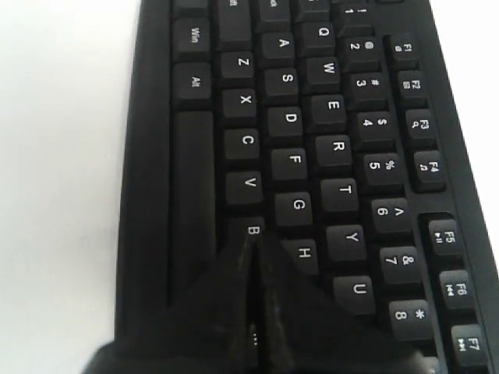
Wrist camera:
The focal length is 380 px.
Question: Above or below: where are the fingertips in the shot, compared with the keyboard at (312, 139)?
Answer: Below

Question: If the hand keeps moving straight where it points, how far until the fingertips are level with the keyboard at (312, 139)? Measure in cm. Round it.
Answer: 5 centimetres

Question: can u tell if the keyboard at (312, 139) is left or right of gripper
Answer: Right

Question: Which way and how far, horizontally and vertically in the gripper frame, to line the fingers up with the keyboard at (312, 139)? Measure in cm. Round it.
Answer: Right by 3 centimetres, then up by 3 centimetres

